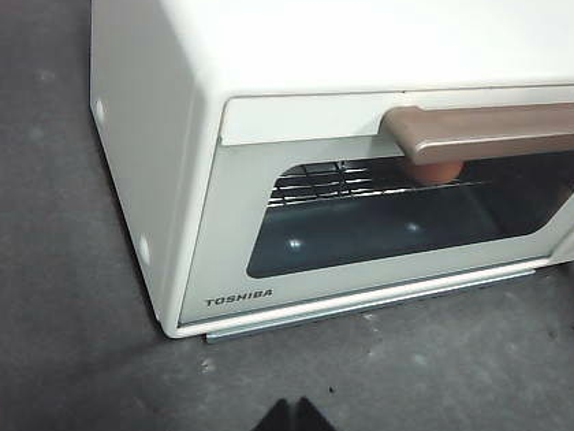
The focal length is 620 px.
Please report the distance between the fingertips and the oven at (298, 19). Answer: 19.3 cm
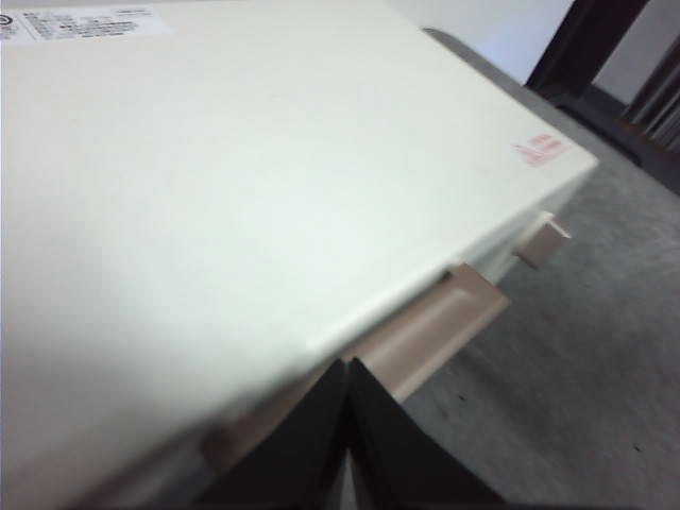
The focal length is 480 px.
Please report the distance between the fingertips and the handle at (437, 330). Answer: 6.9 cm
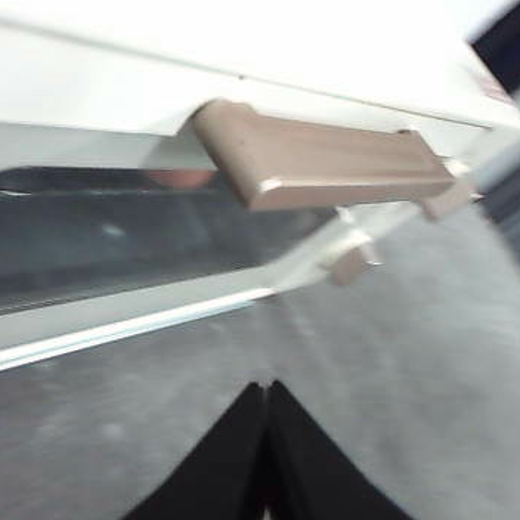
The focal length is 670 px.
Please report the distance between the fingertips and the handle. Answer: 7.6 cm
